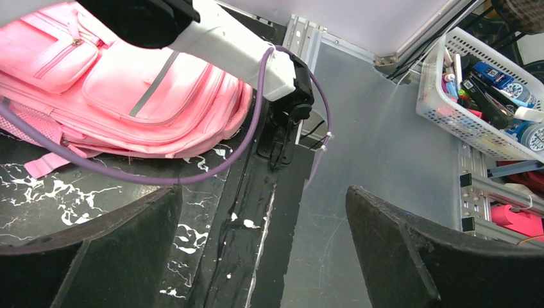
Checking: how far is the spot at (x=300, y=240) from the spot at (x=270, y=24)?
A. 30 cm
B. 52 cm
B.
From the spot at (x=375, y=165), how far is the spot at (x=59, y=180)?
A. 93 cm
B. 145 cm
C. 38 cm
D. 59 cm
D.
how far apart the spot at (x=187, y=267) and the spot at (x=149, y=282)
A. 21 cm
B. 36 cm
C. 107 cm
D. 62 cm
B.
